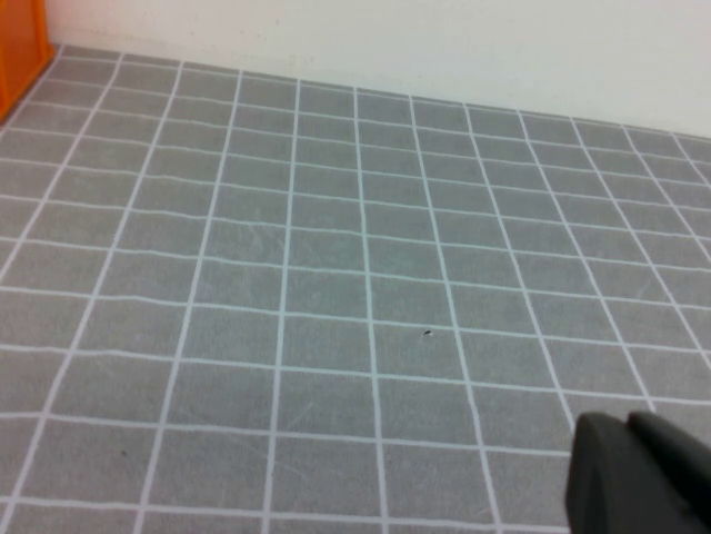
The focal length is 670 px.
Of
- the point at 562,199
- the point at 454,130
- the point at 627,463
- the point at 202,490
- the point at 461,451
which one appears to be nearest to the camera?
the point at 627,463

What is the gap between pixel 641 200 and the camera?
53.8 centimetres

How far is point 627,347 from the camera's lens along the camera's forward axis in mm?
405

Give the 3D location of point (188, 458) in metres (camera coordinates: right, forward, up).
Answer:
(-0.073, 0.300, -0.078)

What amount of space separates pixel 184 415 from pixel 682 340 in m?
0.30

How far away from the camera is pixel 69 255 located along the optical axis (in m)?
0.38

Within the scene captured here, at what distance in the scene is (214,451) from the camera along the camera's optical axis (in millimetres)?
305

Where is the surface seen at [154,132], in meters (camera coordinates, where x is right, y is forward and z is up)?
(-0.144, 0.492, 0.108)

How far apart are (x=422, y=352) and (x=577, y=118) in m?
0.36

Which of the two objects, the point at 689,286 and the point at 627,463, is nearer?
the point at 627,463

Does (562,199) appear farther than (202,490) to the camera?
Yes

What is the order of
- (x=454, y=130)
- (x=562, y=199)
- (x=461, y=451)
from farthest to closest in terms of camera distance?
(x=454, y=130) > (x=562, y=199) > (x=461, y=451)

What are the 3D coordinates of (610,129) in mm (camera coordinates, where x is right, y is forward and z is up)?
(237, 626, 140)

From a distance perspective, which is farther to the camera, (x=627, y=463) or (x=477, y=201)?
(x=477, y=201)

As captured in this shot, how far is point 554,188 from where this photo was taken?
530mm

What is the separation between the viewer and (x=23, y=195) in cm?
41.4

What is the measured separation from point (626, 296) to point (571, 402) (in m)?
0.11

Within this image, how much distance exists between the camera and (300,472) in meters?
0.30

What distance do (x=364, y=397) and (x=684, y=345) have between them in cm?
21.0

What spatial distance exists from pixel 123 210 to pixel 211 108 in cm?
14.9

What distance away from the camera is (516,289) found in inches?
16.84

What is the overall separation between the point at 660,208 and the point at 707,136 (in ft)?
0.56

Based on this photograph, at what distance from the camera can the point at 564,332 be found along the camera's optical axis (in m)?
0.41
